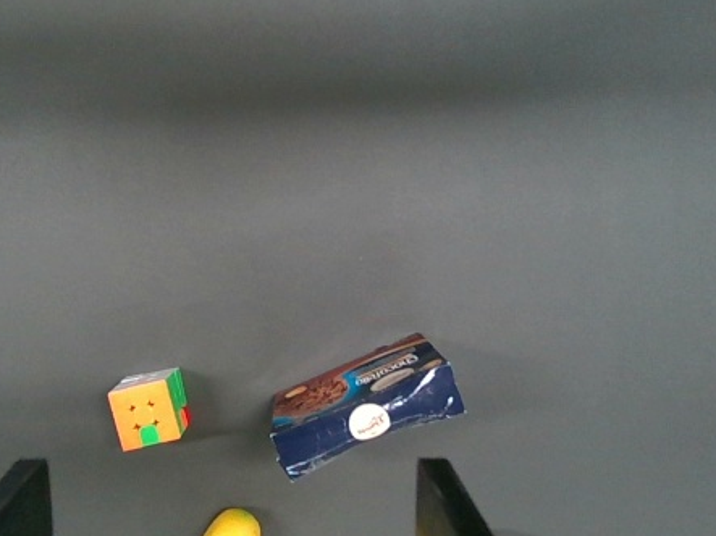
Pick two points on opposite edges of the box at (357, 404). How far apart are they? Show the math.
Physical size: about 15.3 cm
Edges: (271, 438), (451, 369)
Size in the image = sqrt((451 - 271)^2 + (438 - 369)^2) = 193 px
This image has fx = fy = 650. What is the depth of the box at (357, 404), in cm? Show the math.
Depth = focal length * physical size / size in the image = 650 * 15.3 / 193 = 51.5 cm
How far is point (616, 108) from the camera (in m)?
0.606
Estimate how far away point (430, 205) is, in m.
0.614
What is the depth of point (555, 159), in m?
0.609
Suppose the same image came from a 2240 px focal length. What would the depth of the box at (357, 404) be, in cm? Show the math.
Depth = focal length * physical size / size in the image = 2240 * 15.3 / 193 = 177.6 cm
